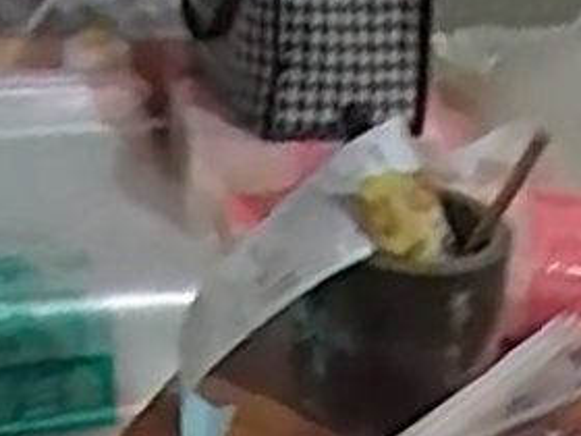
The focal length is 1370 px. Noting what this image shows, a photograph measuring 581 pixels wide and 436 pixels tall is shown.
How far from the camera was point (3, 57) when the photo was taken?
138.2cm

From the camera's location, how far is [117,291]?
45.64 inches

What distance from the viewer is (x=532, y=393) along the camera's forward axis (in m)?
0.64

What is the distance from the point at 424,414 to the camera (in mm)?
614

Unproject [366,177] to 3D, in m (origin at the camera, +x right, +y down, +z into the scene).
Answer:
(0.034, -0.018, 0.617)

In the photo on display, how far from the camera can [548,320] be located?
0.73m

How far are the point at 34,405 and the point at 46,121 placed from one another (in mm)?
403

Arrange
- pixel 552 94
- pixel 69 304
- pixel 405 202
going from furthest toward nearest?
pixel 552 94
pixel 69 304
pixel 405 202

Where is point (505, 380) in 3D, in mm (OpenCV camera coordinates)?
(101, 77, 648)

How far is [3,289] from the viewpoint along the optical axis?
106.8cm

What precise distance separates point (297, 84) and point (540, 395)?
0.64 m

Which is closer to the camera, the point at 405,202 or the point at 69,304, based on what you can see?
the point at 405,202

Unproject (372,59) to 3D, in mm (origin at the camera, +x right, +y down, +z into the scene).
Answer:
(77, -150, 1293)

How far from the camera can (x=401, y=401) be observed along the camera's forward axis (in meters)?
0.61

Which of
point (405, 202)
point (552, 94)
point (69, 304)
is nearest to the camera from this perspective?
point (405, 202)

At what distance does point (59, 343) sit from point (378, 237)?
1.766ft

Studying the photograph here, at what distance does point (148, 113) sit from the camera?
54.27 inches

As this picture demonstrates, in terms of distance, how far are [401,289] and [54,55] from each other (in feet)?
3.31

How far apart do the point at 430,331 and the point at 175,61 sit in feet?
2.88

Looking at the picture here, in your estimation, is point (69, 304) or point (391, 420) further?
point (69, 304)

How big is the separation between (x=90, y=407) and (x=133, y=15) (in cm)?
85.5

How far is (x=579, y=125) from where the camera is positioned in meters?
1.31
